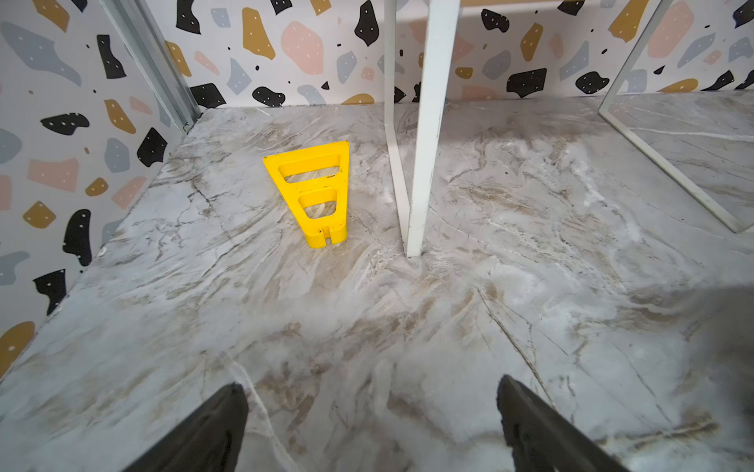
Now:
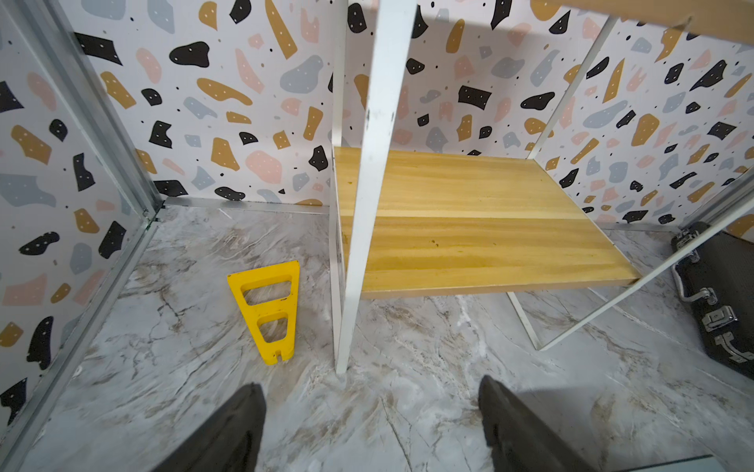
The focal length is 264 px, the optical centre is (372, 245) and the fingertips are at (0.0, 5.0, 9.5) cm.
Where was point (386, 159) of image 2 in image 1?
out of view
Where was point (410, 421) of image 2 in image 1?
[529, 319]
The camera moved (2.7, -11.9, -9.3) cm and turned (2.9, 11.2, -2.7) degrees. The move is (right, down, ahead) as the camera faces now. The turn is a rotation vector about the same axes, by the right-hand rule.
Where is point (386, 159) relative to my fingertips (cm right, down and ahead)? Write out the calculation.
Same point in image 1: out of view, so can't triangulate
Estimated depth ≈ 11.5 cm
Right of the camera ≈ 0.6 cm
Down from the camera ≈ -3.5 cm
Offset = (right, down, depth) − fingertips = (0.6, -3.5, 11.5) − (0.0, 5.0, 9.5) = (0.6, -8.5, 2.0) cm
Would the fingertips close on that exact spot? no
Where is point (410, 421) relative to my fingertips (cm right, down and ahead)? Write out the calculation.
Same point in image 1: (529, 319)
Lens distortion: small, but non-square pixels can throw off triangulation
Estimated depth ≈ 29.1 cm
Right of the camera ≈ 4.2 cm
Down from the camera ≈ 18.1 cm
Offset = (right, down, depth) − fingertips = (4.2, 18.1, 29.1) − (0.0, 5.0, 9.5) = (4.2, 13.1, 19.6) cm
Would the fingertips close on that exact spot? no
